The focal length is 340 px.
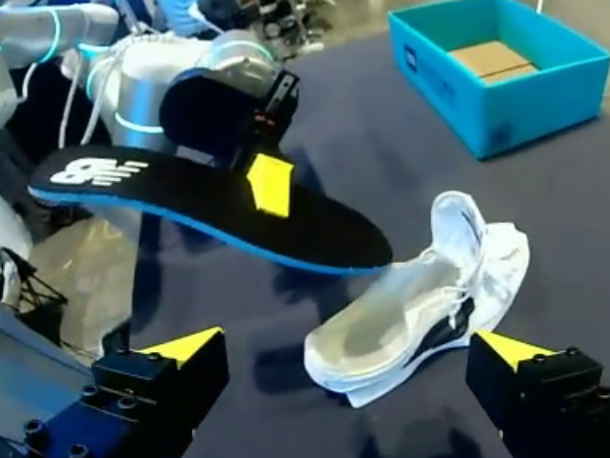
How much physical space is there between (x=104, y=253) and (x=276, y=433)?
203.5 cm

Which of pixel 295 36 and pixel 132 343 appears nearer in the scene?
pixel 132 343

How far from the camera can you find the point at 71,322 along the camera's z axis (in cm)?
169.7

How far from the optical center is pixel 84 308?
172.6 centimetres

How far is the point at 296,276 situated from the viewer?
47.2 cm

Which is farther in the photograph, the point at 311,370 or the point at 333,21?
the point at 333,21

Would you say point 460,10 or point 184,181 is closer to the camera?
point 184,181

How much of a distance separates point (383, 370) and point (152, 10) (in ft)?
15.225

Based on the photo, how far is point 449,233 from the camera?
292mm

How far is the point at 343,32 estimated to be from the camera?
106.78 inches

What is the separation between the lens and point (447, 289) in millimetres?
293

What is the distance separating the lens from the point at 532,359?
2.89 inches

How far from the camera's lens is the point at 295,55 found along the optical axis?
2697mm

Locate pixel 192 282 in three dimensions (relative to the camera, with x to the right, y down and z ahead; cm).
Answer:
(-18.4, 8.8, 52.7)

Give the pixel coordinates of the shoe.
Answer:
[415,301]

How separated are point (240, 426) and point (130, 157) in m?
0.344

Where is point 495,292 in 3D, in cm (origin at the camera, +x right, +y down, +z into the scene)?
(19.8, 6.9, 31.0)

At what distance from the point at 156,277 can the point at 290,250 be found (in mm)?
463
